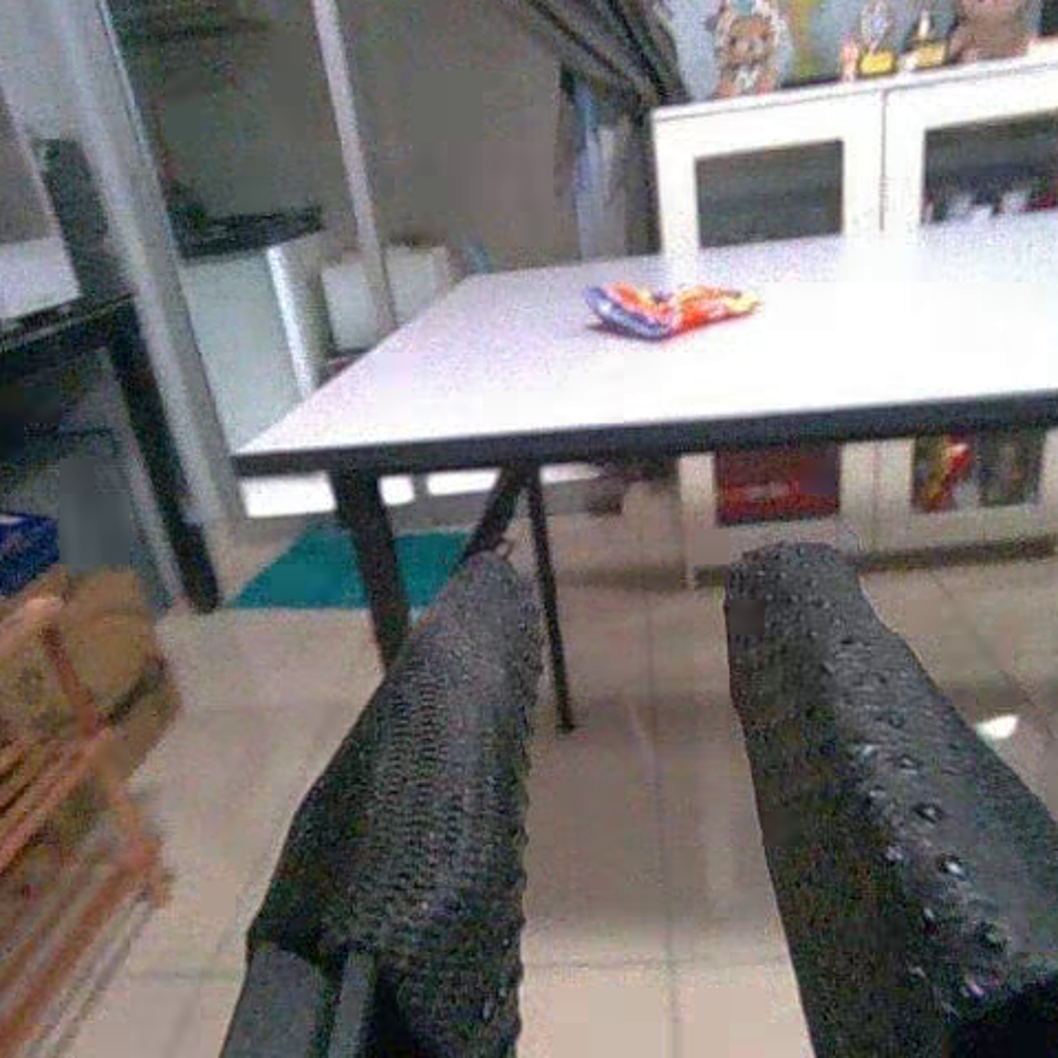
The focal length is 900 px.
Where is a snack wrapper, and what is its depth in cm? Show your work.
Pixel: (633, 309)
Edges: (593, 310), (745, 314)
Apparent span = sqrt((745 - 593)^2 + (314 - 310)^2) = 152 px
Physical span: about 12.4 cm
Distance = focal length * physical span / apparent span = 900 * 12.4 / 152 = 73.4 cm
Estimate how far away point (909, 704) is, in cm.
6.8
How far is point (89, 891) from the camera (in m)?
1.059
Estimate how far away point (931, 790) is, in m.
0.061
